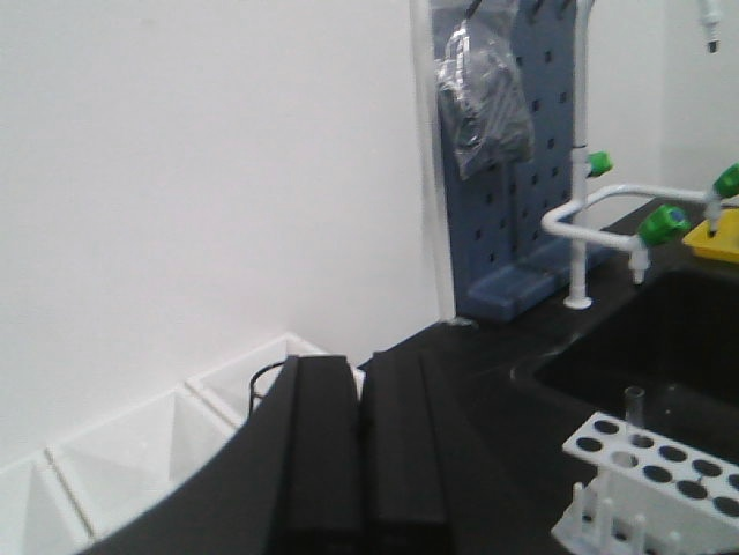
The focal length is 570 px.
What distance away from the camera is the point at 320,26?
74.3cm

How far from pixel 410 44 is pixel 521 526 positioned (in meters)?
0.860

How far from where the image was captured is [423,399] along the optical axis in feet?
0.346

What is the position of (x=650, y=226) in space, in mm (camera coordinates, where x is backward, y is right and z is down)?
(-730, 378, -33)

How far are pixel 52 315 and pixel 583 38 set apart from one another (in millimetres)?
792

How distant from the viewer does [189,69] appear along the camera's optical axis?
2.100 ft

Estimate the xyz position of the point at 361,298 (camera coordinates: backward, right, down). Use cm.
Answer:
(-88.3, 0.9, 7.3)

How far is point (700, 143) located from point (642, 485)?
3.969 ft

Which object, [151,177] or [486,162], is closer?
[151,177]

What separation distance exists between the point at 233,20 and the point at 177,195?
8.47 inches

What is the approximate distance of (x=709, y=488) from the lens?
47.8 cm

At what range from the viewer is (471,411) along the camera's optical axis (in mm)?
776

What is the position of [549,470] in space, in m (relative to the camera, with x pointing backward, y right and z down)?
(-0.650, 0.220, 0.249)

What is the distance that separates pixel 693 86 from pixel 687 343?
2.261 ft

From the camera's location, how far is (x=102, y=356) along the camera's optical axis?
0.636m

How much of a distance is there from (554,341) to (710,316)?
0.358 metres

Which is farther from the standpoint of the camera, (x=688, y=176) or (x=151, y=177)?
(x=688, y=176)

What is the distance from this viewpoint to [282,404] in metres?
0.102

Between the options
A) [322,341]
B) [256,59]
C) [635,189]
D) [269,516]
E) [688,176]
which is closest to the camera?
[269,516]

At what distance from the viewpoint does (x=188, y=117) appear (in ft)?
2.129

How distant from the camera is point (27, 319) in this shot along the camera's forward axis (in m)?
0.578

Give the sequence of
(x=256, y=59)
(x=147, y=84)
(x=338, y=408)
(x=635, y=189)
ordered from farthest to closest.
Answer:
(x=635, y=189) → (x=256, y=59) → (x=147, y=84) → (x=338, y=408)

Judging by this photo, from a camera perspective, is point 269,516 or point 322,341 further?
point 322,341
